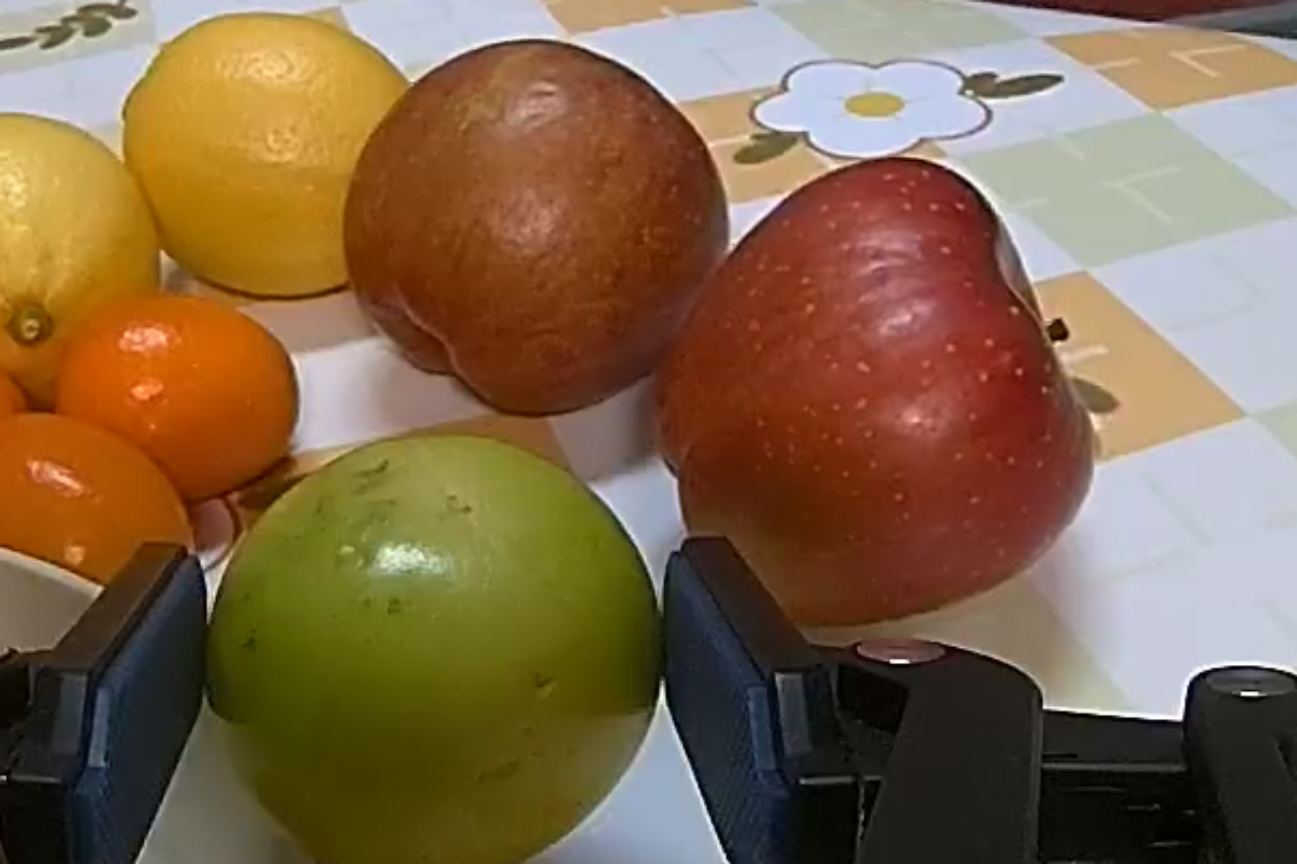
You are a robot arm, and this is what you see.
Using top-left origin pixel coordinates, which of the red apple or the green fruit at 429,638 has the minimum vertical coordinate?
the red apple
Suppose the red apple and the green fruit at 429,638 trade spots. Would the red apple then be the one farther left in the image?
yes
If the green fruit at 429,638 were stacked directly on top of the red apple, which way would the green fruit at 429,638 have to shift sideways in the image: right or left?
right
